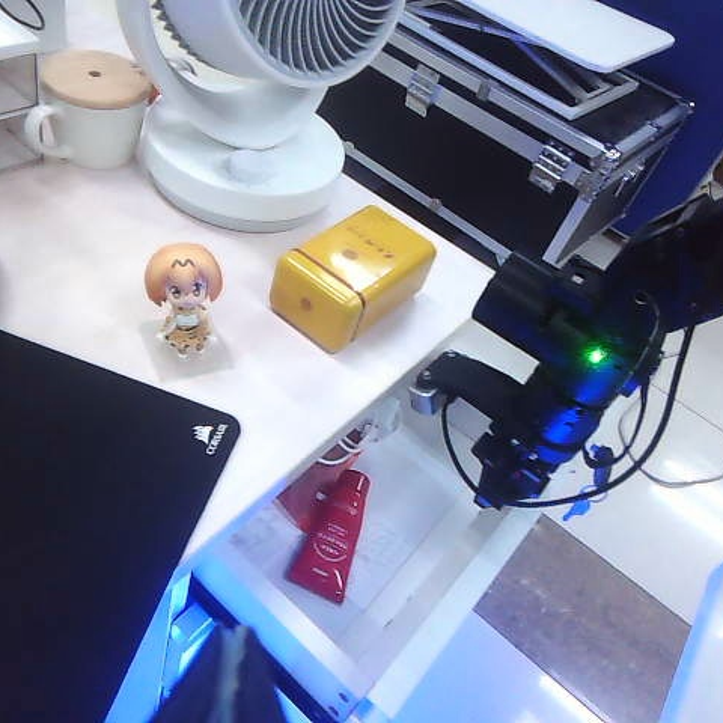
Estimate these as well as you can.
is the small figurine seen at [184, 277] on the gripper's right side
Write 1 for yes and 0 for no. 0
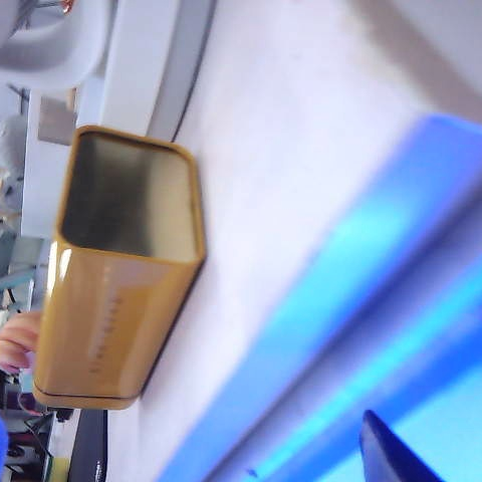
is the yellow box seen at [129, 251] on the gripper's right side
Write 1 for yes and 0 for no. 0
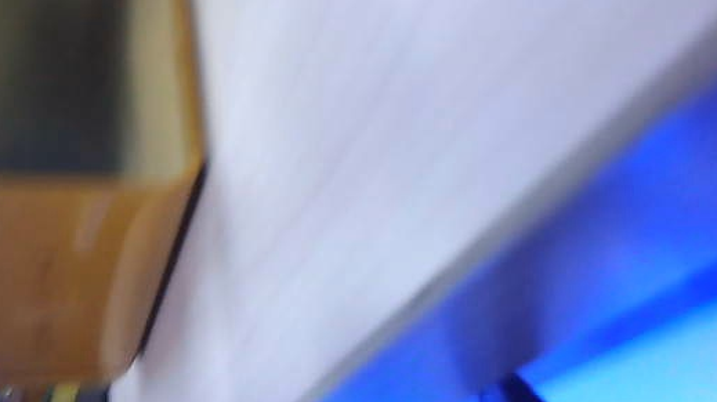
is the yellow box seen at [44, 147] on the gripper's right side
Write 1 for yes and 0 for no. 0
